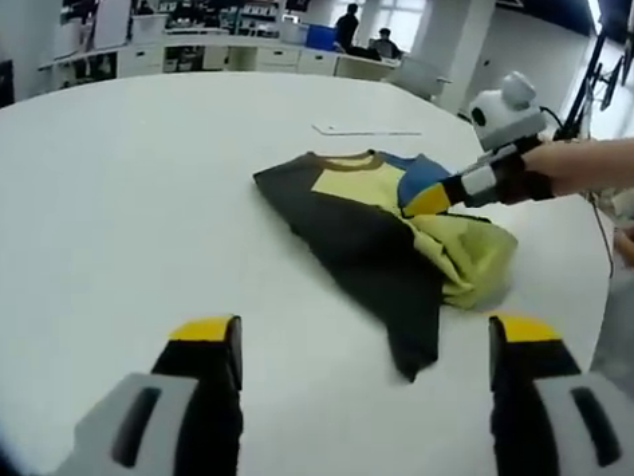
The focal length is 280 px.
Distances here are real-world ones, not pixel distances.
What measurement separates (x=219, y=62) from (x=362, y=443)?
5.085 m

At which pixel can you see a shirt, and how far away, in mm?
[375,232], 261 mm

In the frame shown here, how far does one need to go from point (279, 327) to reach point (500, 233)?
22.9 centimetres

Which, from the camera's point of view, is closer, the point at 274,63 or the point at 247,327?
the point at 247,327

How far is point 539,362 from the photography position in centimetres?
6.4

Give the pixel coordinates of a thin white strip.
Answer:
(365,130)

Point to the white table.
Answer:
(109, 195)

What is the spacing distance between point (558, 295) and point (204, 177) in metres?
0.490

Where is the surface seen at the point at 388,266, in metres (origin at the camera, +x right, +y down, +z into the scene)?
(0.066, 0.027, 0.259)

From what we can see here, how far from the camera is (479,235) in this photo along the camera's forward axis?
245 millimetres

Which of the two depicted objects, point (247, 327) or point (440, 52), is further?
point (440, 52)

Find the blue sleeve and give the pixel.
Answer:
(420,172)

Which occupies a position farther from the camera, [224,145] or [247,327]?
[224,145]

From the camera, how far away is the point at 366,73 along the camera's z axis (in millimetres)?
2597

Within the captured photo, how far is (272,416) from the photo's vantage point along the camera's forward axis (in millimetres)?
157

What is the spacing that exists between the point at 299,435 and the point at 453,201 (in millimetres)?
241

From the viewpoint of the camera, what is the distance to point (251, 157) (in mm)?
402

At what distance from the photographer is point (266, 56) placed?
6.439 feet

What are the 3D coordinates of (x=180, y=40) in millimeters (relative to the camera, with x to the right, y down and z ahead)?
(-1222, -1535, 1713)

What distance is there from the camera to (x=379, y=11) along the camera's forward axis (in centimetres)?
473.6

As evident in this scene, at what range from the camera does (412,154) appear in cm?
52.2
